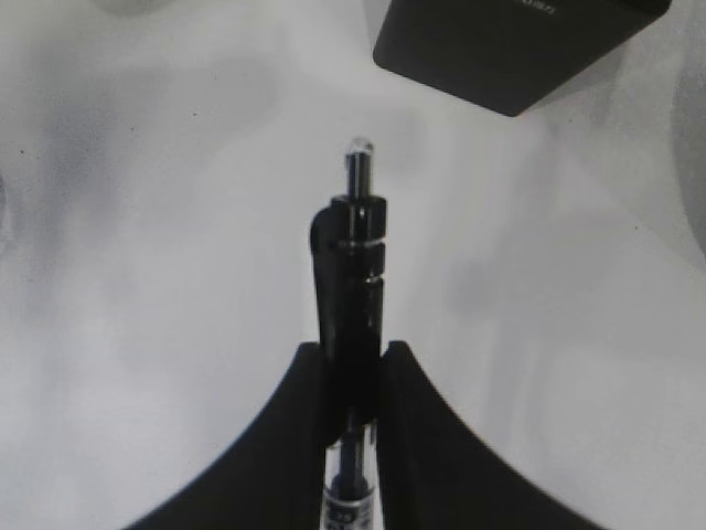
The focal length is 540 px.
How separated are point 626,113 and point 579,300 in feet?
0.30

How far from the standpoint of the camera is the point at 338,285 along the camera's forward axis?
108 mm

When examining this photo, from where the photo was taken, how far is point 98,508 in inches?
8.88

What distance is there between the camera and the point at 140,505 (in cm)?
22.7

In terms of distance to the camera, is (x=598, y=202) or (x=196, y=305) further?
(x=598, y=202)

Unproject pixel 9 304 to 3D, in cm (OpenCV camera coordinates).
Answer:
(-14.3, 2.5, 22.6)

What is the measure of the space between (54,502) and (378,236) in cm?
20.4

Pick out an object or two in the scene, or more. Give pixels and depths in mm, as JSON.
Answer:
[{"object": "black pen holder", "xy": [515, 44], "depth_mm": 192}]

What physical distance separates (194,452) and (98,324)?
0.221 feet

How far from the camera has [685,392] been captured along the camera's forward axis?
254 mm

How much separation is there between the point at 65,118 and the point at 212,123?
6.1 cm

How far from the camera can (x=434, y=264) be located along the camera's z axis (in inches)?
9.66

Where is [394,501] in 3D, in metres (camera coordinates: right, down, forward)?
(0.006, 0.041, 0.086)

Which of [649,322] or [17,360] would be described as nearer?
[17,360]

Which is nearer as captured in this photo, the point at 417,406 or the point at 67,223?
the point at 417,406

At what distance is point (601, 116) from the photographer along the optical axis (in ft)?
0.84

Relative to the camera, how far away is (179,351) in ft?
0.76

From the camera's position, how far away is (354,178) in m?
0.11
